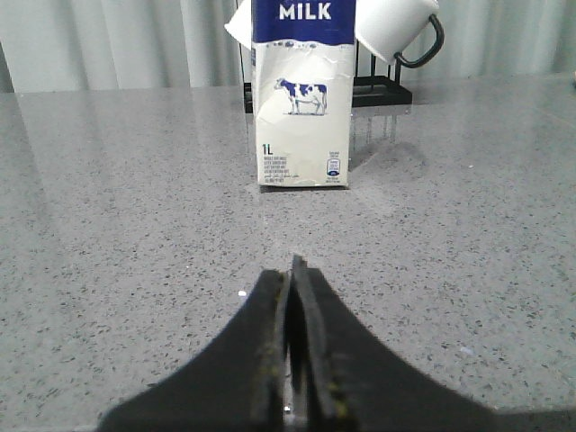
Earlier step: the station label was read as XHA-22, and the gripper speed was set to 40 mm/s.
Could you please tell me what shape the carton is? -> A rectangular box
What's the depth of the milk located at (301, 94) in this frame? Roughly is fine. -> 13 inches.
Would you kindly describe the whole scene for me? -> A blue and white carton stands on a speckled grey countertop. Behind it, a white mug with a dark handle rests tilted on a black rack, in front of a pale ribbed backdrop. A dark, blurry gripper reaches in from the bottom of the view.
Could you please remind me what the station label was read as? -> XHA-22
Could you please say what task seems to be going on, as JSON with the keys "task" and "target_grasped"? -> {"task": "possibly approaching the carton on the countertop", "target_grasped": false}
